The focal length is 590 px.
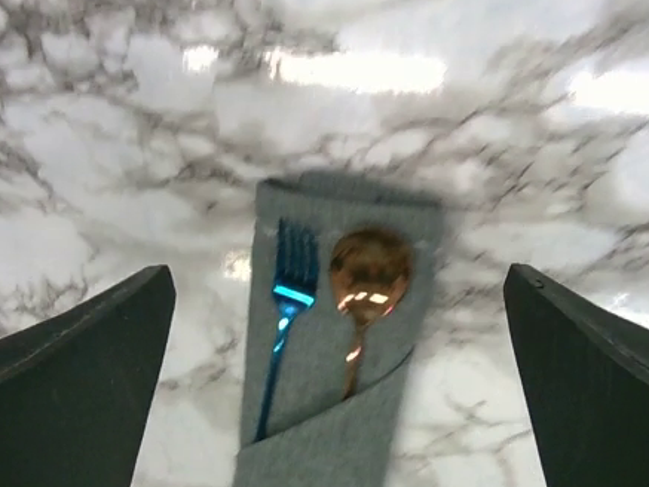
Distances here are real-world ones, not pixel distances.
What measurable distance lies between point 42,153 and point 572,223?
1.012ft

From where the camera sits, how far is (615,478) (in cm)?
8.7

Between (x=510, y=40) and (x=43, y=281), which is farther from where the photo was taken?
(x=43, y=281)

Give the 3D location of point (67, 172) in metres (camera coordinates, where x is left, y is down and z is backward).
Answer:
(0.155, -0.043, -0.360)

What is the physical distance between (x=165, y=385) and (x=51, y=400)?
28.9cm

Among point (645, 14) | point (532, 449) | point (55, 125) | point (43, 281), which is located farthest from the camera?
point (43, 281)

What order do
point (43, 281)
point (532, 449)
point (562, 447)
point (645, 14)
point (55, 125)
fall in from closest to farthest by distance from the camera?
point (562, 447), point (645, 14), point (532, 449), point (55, 125), point (43, 281)

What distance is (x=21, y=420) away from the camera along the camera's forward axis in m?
0.089

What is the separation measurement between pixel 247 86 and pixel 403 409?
0.643ft

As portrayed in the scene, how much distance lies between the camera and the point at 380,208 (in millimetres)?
275

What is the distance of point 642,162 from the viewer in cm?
26.2

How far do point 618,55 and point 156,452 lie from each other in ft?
1.155

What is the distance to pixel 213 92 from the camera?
12.57 inches

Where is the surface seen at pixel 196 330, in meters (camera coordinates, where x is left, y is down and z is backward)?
(0.076, 0.051, -0.357)

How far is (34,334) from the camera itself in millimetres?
104

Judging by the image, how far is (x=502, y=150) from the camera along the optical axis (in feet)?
0.917

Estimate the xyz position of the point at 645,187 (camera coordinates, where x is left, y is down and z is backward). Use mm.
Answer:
(-151, -26, -264)

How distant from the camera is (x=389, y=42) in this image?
28.4cm

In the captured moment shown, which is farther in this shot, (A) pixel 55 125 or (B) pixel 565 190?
(A) pixel 55 125

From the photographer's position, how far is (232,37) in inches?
12.16

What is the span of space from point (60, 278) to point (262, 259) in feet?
0.492

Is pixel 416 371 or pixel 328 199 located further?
pixel 416 371

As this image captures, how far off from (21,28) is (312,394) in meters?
0.273
